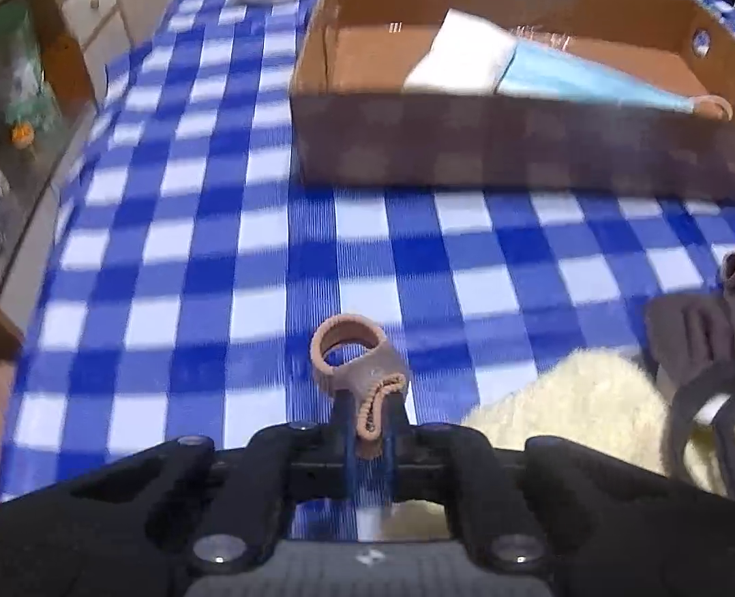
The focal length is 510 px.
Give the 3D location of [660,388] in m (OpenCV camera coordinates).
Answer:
(0.111, 0.035, 0.168)

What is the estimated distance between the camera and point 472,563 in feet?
0.196

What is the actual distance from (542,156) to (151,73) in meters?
0.328

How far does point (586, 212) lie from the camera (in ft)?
0.884

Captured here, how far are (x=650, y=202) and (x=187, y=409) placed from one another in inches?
11.06

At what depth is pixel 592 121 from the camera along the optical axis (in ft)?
0.770

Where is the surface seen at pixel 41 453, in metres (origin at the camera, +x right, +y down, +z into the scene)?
(-0.154, 0.075, 0.197)

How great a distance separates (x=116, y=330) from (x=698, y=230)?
33.4 cm

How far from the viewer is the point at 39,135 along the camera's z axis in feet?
2.826

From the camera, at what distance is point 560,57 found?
36.4 centimetres

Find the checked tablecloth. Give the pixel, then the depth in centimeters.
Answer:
(221, 255), 26.3 centimeters

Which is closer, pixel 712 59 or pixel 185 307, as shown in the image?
pixel 185 307

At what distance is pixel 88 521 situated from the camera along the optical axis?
0.202 feet

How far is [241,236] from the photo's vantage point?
26.9cm

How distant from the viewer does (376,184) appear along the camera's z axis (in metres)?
0.283

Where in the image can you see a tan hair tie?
(359,371)

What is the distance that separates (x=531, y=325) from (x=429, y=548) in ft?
0.595

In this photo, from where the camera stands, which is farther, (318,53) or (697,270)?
(318,53)

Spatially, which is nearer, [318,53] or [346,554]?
[346,554]
